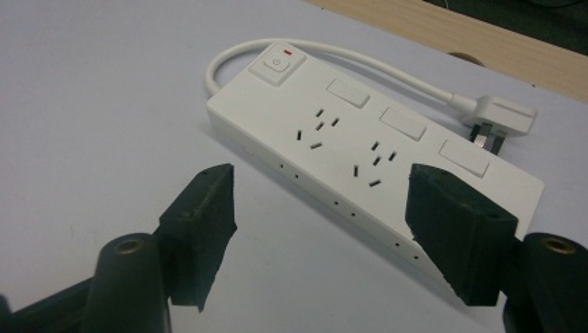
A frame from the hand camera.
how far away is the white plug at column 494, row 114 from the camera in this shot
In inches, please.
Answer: 7.7 in
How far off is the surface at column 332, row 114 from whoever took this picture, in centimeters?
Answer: 20.4 cm
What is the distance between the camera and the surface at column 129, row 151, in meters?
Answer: 0.218 m
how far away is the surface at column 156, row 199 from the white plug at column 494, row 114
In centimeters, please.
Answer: 23.0 cm
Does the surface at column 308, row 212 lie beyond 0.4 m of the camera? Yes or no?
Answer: no
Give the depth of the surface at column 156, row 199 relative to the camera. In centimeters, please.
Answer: 20.1 cm
